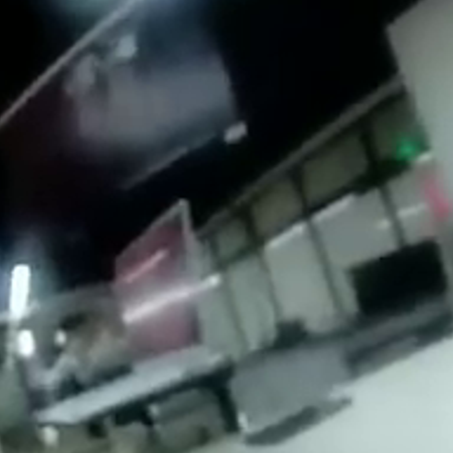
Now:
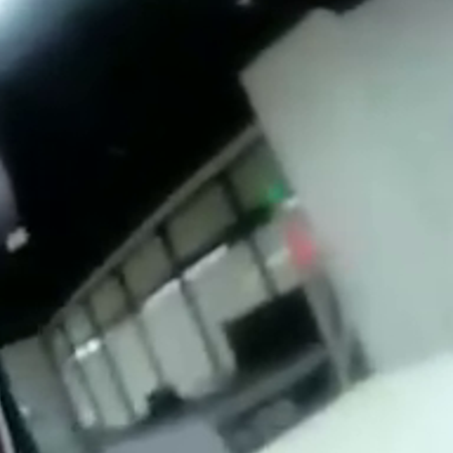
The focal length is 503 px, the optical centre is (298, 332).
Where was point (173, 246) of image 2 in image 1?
[304, 190]
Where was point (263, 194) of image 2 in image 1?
[397, 148]
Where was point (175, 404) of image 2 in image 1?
[301, 336]
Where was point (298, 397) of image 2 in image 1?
[421, 335]
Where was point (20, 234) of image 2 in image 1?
[239, 128]
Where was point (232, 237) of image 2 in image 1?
[364, 186]
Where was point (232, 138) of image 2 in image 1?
[374, 89]
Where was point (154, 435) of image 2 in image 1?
[278, 361]
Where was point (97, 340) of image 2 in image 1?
[219, 275]
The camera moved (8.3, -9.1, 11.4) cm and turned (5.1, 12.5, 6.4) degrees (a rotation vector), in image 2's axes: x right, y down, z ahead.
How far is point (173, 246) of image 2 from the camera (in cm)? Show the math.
In image 1: (304, 190)
Lens distortion: too large to triangulate
Depth ≈ 438.6 cm
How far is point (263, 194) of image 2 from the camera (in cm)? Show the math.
In image 1: (397, 148)
Lens distortion: too large to triangulate
Depth ≈ 379.0 cm
